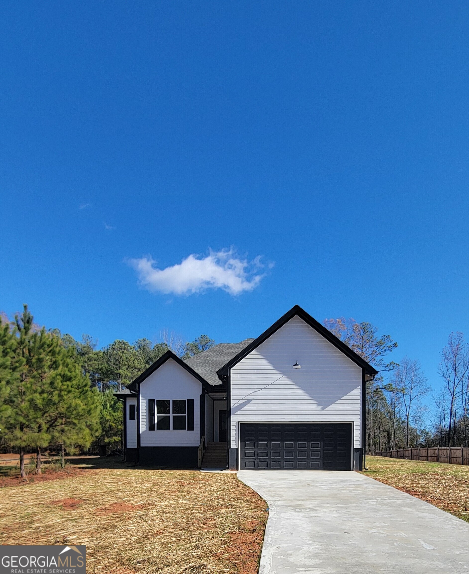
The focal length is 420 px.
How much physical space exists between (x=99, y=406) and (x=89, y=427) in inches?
38.5

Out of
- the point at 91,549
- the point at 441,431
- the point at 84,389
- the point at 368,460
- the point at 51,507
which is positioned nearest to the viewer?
the point at 91,549

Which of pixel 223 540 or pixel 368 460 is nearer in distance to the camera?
pixel 223 540

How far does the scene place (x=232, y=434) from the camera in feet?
57.3

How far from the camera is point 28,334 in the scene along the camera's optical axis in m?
16.0

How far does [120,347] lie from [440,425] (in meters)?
34.4

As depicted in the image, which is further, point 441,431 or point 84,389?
point 441,431

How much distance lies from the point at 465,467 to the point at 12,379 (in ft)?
66.1

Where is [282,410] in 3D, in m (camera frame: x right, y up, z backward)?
(1.99, -5.15, -17.41)

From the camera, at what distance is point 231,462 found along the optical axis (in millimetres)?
17188

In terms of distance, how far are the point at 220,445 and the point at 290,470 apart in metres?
4.52

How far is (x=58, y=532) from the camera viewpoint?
7355 mm

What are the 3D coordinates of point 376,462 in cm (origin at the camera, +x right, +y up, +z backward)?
(789, -972, -2314)

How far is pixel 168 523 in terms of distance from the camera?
7914 millimetres

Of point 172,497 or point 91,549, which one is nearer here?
point 91,549

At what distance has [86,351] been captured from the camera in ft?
160

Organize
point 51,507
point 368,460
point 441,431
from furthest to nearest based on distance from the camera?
point 441,431 > point 368,460 > point 51,507

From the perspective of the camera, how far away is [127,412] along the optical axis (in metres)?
21.8

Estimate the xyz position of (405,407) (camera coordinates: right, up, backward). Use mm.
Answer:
(18596, -13116, -45375)

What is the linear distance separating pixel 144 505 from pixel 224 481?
15.6ft

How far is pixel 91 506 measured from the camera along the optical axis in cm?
969

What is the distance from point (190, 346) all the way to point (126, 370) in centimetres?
1474

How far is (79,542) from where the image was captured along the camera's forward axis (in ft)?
22.0
